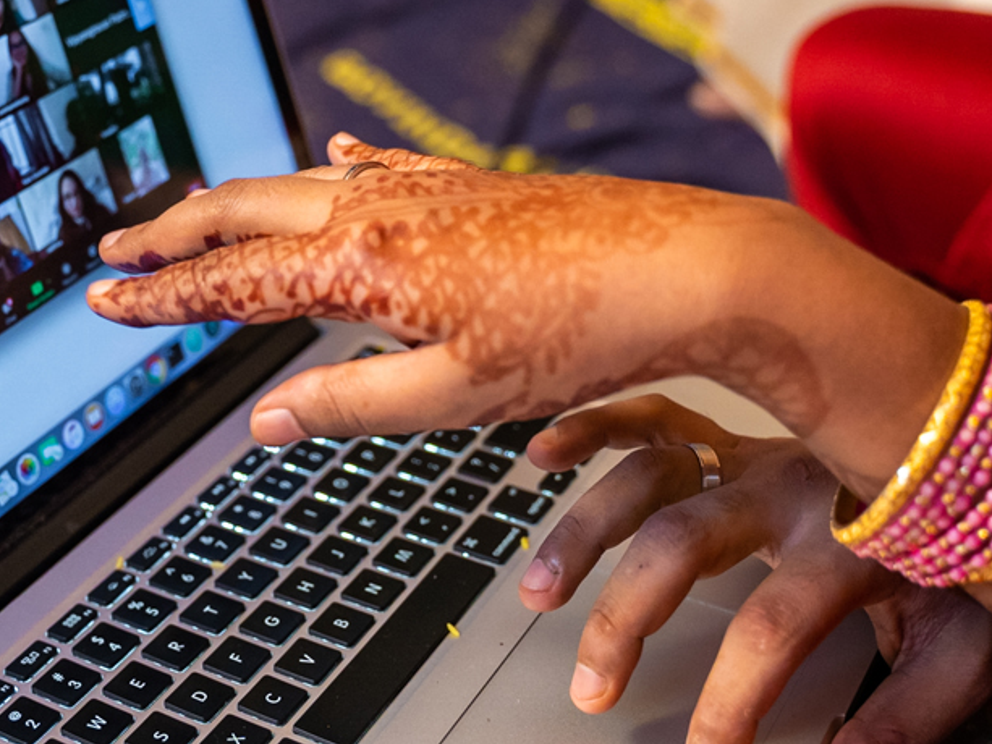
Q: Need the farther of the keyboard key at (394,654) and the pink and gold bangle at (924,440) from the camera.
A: The keyboard key.
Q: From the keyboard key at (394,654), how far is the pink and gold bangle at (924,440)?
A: 16.2 cm.
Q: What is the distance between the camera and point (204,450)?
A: 60.9 cm.
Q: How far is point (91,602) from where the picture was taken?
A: 55.4 cm.
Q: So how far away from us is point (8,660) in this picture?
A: 53.9 cm.
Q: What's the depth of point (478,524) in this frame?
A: 58.2 cm.
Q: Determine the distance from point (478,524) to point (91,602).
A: 11.5 cm.
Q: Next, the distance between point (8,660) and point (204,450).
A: 9.9 cm.
